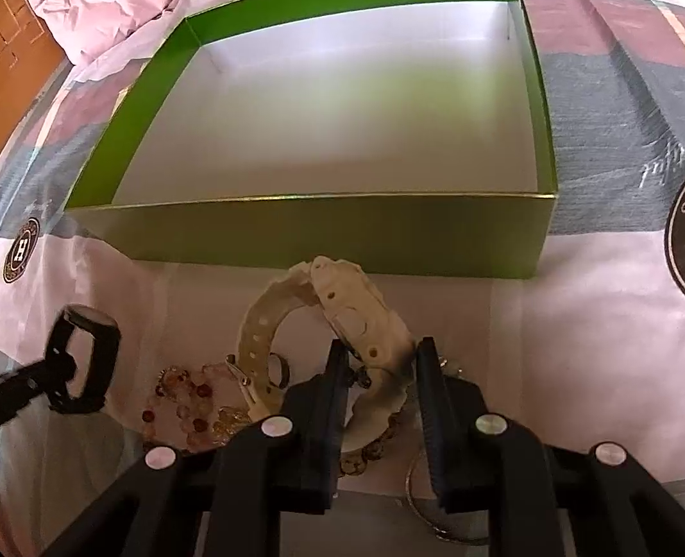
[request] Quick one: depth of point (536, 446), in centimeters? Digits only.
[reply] 6.7
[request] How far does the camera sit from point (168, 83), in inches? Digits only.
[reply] 11.0
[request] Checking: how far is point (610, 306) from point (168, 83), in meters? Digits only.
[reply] 0.349
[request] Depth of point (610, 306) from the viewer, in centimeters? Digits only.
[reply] 15.9
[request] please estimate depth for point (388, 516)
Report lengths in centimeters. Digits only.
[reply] 15.6
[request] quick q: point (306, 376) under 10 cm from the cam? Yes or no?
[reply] no
